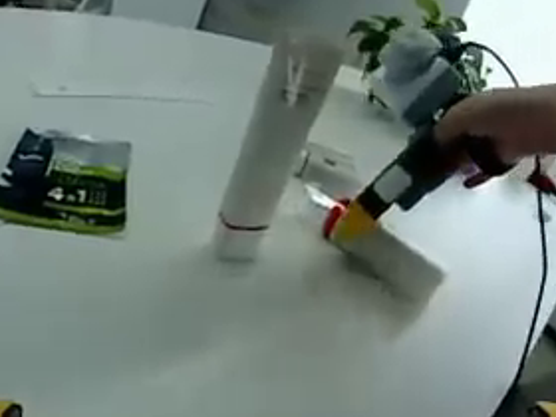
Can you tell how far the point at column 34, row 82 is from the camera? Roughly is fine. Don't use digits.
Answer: Forty-nine centimetres
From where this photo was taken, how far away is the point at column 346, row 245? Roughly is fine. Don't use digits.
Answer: Forty centimetres
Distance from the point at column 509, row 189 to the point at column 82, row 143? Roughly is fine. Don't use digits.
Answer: One hundred two centimetres
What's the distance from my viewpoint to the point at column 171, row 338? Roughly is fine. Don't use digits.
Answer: Twenty-five centimetres
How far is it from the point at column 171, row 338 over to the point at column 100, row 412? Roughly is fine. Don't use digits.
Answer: Seven centimetres
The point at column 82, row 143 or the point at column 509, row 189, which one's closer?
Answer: The point at column 82, row 143
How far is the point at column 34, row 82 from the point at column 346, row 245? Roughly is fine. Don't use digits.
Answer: Forty-six centimetres
